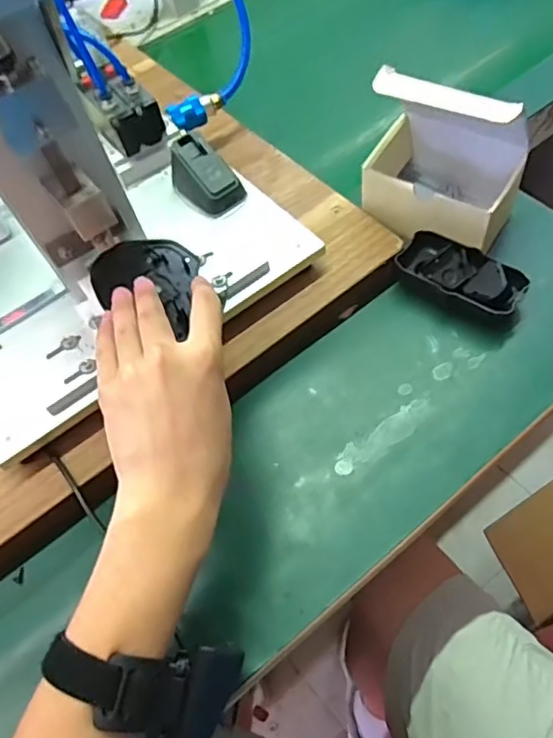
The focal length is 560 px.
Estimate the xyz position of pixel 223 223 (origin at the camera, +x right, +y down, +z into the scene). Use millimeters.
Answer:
(-43, -122, 508)

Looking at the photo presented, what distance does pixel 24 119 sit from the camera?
336 millimetres

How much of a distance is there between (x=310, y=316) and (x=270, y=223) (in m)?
0.085

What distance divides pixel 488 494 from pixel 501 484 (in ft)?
0.117

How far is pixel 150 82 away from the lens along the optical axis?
27.25 inches

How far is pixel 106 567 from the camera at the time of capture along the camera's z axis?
11.95 inches

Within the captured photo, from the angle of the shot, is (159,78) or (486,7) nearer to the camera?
(159,78)

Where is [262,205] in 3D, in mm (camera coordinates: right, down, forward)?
(-9, -140, 516)

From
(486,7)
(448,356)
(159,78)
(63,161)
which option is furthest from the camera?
(486,7)

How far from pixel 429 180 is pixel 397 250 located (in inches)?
4.55

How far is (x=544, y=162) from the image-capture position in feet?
3.687

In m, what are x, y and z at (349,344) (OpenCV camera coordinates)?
(0.064, -0.019, 0.483)

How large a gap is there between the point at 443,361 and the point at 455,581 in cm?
23.0

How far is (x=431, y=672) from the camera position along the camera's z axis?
1.547 feet

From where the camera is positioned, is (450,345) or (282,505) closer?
(282,505)

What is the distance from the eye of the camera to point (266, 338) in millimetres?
478

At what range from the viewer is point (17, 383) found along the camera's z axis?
44.6cm

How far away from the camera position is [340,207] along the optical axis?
539 millimetres

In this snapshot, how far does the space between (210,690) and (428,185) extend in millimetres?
487

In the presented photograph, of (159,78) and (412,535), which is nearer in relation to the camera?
(412,535)

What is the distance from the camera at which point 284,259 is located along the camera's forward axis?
474 mm

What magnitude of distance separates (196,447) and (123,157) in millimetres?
341

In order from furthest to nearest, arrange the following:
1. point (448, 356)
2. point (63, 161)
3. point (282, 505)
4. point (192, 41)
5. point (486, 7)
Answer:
point (486, 7)
point (192, 41)
point (448, 356)
point (282, 505)
point (63, 161)
